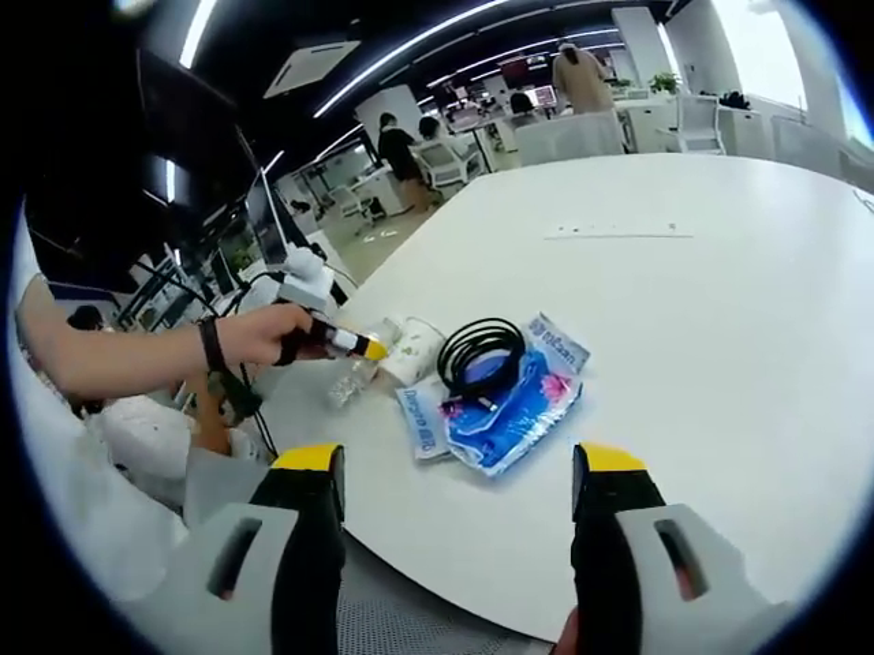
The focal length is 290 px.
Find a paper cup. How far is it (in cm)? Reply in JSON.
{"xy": [411, 360], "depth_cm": 35.5}
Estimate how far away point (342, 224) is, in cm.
455.1
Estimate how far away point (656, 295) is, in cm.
31.2
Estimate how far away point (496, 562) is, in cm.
17.7
